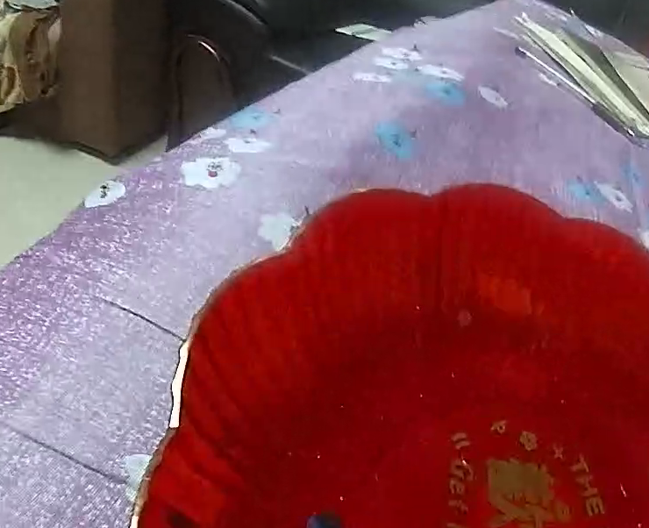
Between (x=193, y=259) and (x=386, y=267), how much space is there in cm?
6.2

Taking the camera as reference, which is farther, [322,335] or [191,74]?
[191,74]

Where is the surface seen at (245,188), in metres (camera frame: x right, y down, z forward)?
(-0.028, -0.028, 0.198)

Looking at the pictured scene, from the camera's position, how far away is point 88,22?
112.2 cm

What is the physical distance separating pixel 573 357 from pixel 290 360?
0.098 meters

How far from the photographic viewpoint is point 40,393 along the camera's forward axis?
123mm

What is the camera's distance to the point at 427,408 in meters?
0.145

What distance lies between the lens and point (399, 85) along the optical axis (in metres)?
0.297

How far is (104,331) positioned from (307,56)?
3.809 ft

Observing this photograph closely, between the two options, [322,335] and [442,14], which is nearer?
[322,335]

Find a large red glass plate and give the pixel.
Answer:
[490, 359]

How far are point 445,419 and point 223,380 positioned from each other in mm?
71

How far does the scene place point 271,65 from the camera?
119.4cm

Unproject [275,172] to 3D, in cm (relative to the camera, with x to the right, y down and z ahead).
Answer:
(-1.8, -3.6, 20.9)

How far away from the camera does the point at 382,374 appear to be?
0.460 ft

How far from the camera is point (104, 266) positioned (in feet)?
0.524

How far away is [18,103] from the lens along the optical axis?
1.338 metres

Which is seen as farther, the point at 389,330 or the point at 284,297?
the point at 389,330
